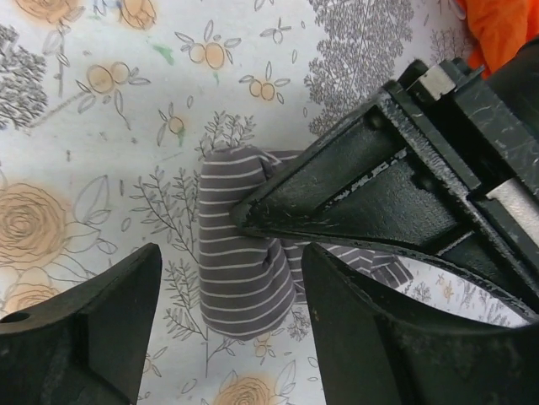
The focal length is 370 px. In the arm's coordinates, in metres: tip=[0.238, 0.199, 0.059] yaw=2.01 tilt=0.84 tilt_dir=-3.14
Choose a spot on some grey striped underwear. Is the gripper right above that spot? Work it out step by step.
Grey striped underwear: pixel (250, 266)
Where the gripper would land: (204, 237)
Offset right in the picture ≈ 0.017 m
Offset up in the picture ≈ -0.013 m
Picture right, in the arm's axes = (cos(yaw), sin(yaw)) = (cos(2.01), sin(2.01)) = (-0.425, 0.905)
Picture up, in the arm's axes = (-sin(yaw), cos(yaw)) = (-0.905, -0.425)
Move = offset right × picture right + offset up × picture up = 0.017 × (-0.425, 0.905) + (-0.013) × (-0.905, -0.425) = (0.005, 0.021) m
Target = tip + move = (0.238, 0.199) + (0.005, 0.021) = (0.243, 0.220) m
Distance to move = √(0.005² + 0.021²) = 0.022 m
Lined up (within 0.02 m)? 0.022 ≥ 0.02, so no
